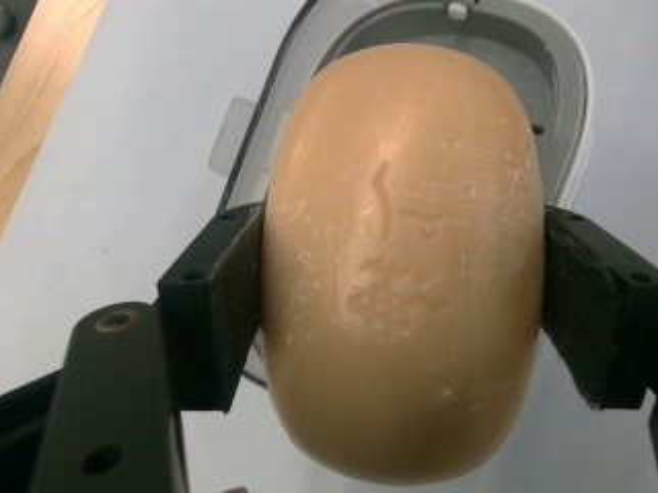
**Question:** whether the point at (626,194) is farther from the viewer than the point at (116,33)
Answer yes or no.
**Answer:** no

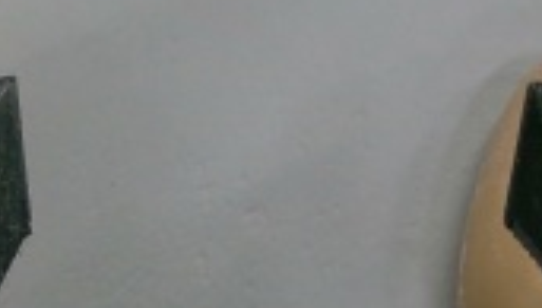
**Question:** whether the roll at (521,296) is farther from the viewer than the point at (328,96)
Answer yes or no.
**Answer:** no

